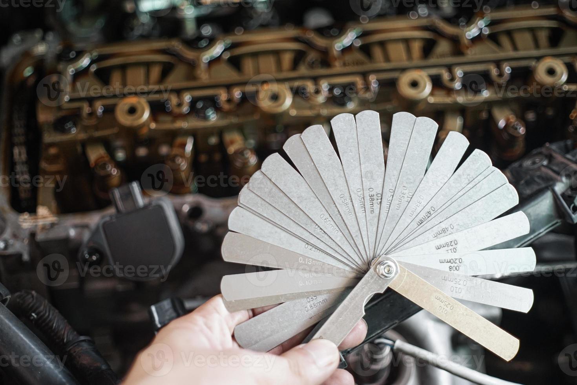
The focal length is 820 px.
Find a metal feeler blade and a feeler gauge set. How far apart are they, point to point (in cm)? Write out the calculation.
Metal feeler blade: at (371, 170), depth ≈ 44.4 cm
Feeler gauge set: at (373, 233), depth ≈ 44.0 cm
Difference across the image ≈ 3.4 cm
Depth difference = 44.4 - 44.0 = 0.4 cm
Distance = √(difference across the image² + depth difference²) = √(3.4² + 0.4²) = 3.4 cm
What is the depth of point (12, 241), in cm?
53.0
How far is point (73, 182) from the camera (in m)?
0.598
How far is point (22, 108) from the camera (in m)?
0.632
